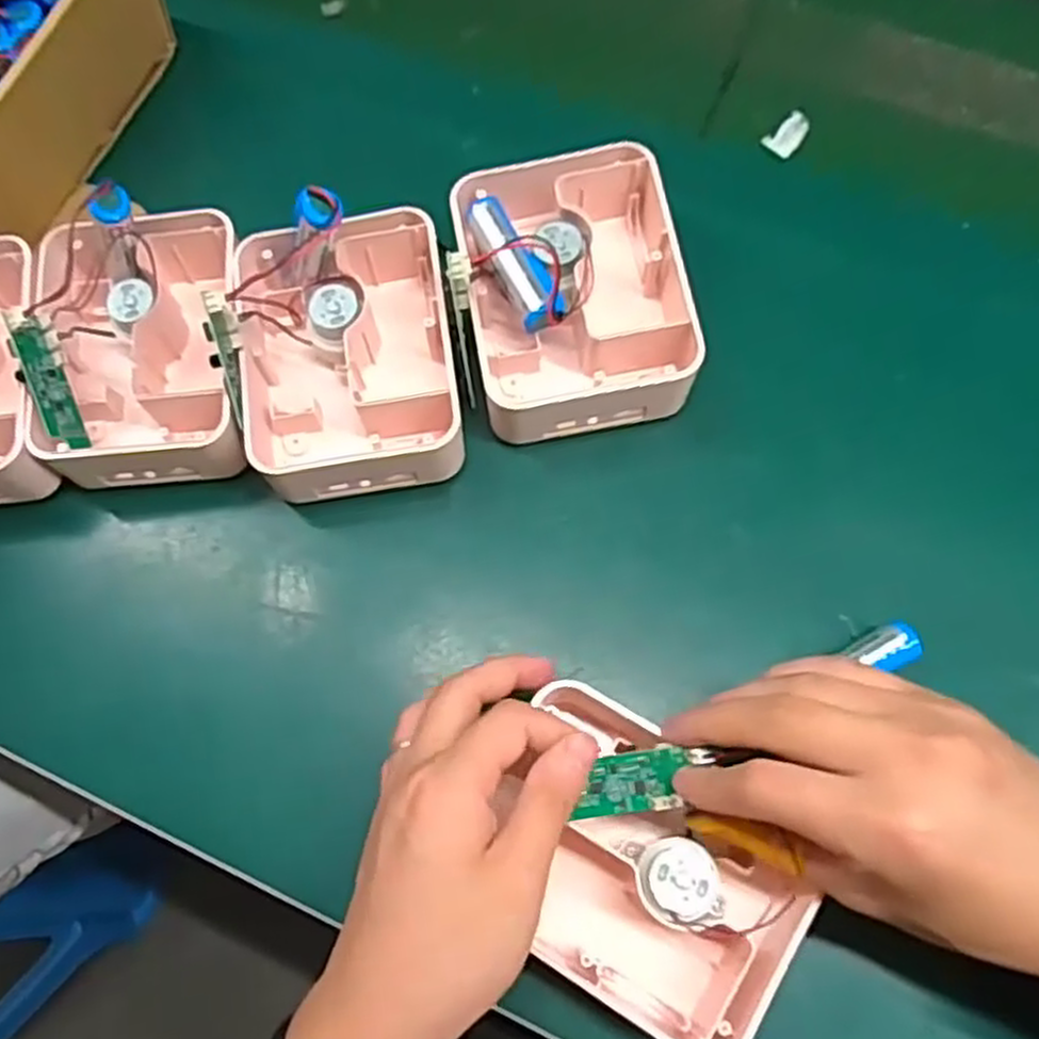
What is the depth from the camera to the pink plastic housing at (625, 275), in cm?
39.8
